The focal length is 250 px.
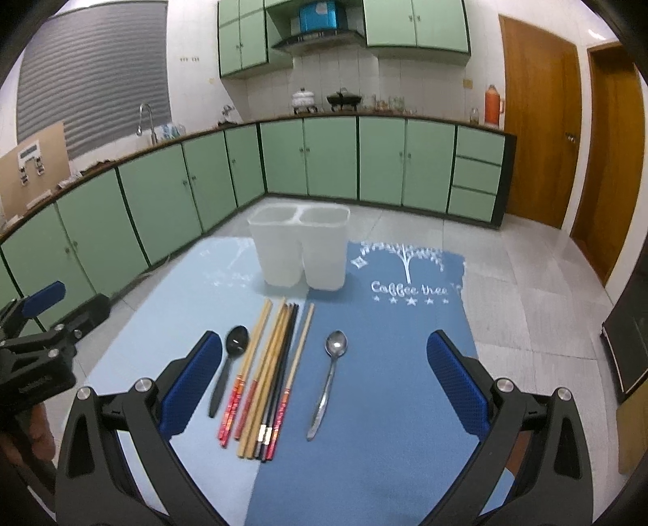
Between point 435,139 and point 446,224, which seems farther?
point 446,224

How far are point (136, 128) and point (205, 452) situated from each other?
7.295 ft

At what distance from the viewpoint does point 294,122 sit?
185.3cm

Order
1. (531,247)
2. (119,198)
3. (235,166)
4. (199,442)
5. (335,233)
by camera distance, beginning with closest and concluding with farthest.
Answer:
(199,442), (335,233), (119,198), (531,247), (235,166)

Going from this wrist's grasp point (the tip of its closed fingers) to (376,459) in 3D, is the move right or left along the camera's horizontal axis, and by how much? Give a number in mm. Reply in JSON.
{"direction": "right", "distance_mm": 51}

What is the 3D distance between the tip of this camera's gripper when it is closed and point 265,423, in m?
0.179

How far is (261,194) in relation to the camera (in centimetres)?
232.1

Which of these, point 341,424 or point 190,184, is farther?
point 190,184

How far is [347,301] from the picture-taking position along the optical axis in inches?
15.23

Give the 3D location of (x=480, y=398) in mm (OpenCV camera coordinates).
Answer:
(52, 45, 62)

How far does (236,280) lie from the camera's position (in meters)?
0.443

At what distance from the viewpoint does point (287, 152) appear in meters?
2.039

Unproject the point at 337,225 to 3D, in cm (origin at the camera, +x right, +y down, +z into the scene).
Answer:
(1.8, -5.4, 33.8)

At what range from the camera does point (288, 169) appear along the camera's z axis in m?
2.136

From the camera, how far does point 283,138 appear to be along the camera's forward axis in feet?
6.477

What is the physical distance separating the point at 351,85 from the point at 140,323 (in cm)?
248.0

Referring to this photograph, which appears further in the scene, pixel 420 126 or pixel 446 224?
pixel 446 224

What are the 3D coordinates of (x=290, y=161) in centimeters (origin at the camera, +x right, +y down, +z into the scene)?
(-30.5, -92.9, 208.0)

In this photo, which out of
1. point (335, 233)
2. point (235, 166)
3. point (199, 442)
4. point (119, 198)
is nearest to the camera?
point (199, 442)

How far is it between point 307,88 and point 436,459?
2797mm

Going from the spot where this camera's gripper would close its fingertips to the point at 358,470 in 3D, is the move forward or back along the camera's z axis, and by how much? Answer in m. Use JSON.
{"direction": "forward", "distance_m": 0.051}

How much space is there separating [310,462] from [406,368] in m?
0.162

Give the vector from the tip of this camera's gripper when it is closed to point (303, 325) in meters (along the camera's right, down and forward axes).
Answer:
(-0.032, 0.051, 0.222)

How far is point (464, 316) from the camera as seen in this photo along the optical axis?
342 millimetres

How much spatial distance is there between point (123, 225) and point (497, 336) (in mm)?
2056

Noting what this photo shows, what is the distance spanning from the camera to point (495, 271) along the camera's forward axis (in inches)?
48.38

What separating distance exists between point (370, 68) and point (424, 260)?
2.237 metres
